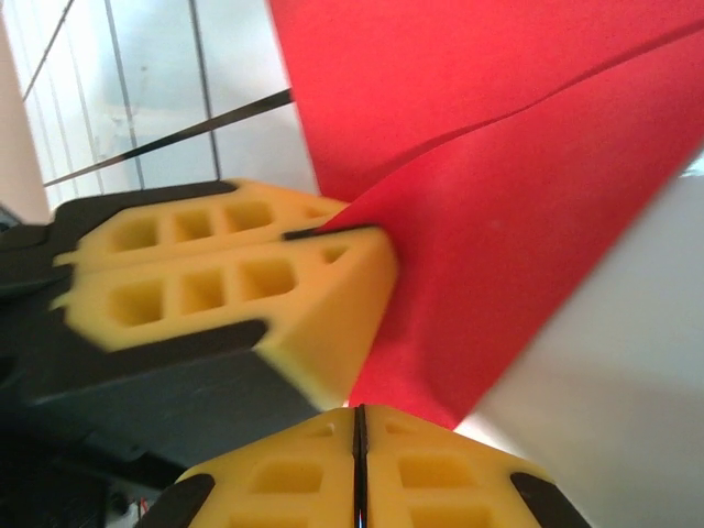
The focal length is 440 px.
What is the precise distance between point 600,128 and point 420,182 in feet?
0.11

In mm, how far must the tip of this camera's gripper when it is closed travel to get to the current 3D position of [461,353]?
27

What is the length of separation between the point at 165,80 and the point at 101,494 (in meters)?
0.16

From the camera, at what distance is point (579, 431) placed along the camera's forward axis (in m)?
0.08

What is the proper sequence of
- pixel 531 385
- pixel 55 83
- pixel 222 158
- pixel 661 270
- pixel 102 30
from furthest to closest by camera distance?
pixel 55 83
pixel 102 30
pixel 222 158
pixel 531 385
pixel 661 270

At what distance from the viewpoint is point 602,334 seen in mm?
72

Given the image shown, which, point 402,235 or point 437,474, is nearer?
point 437,474

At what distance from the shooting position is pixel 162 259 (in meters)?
0.09

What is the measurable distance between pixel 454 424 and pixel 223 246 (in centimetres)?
6.6

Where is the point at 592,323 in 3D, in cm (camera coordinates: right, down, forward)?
(4.1, 0.9, 7.3)

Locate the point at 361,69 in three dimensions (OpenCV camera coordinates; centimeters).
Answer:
(0.2, -4.6, 10.0)

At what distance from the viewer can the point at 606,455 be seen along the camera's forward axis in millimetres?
76

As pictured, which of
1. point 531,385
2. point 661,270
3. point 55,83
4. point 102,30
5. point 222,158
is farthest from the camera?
point 55,83

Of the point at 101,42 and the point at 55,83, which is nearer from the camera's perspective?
the point at 101,42

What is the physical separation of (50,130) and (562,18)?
1.641 feet

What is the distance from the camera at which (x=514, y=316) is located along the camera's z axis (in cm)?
8.4

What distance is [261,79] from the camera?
0.13 meters

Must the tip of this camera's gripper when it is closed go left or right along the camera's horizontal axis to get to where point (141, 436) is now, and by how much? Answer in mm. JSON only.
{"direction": "left", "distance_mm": 40}

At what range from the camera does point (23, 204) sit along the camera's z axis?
0.56 metres

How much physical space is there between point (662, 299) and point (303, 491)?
6.3 cm

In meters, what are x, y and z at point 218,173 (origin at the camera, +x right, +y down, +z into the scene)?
(-0.052, -0.037, 0.168)

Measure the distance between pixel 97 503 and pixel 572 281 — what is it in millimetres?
104

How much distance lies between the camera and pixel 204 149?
0.566 feet

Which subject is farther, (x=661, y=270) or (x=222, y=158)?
(x=222, y=158)

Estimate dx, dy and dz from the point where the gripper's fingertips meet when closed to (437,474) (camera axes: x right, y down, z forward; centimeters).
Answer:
(1.2, -0.1, -2.2)

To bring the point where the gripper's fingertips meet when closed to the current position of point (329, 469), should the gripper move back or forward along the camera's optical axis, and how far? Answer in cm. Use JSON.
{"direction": "back", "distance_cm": 2.8}

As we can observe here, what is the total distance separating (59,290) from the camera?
7.8 centimetres
